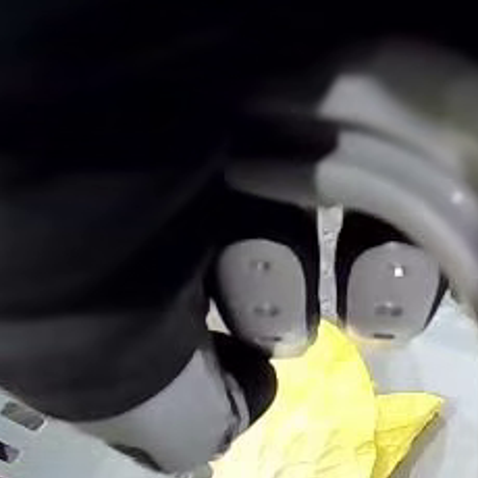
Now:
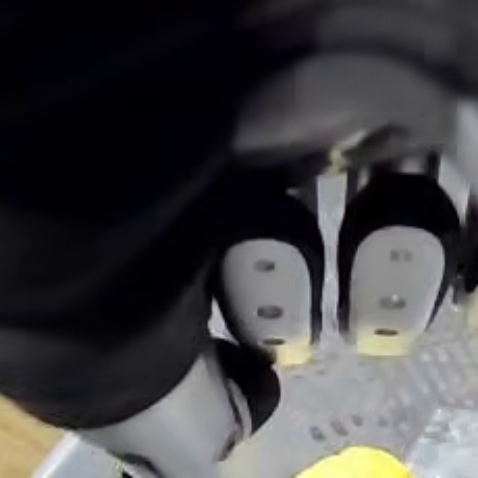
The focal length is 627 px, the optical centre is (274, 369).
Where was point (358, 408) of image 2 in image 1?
hidden
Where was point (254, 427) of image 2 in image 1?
on the gripper
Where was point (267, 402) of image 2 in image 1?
on the gripper
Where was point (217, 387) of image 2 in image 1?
on the gripper
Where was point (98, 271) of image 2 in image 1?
on the gripper
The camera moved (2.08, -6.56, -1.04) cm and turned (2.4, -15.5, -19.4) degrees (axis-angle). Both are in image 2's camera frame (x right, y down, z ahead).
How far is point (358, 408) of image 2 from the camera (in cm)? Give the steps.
Same point in image 1: hidden, so can't triangulate
Depth ≈ 36.2 cm
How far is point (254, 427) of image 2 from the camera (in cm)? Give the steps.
Same point in image 1: it moves with the camera, so can't triangulate
Depth ≈ 11.5 cm
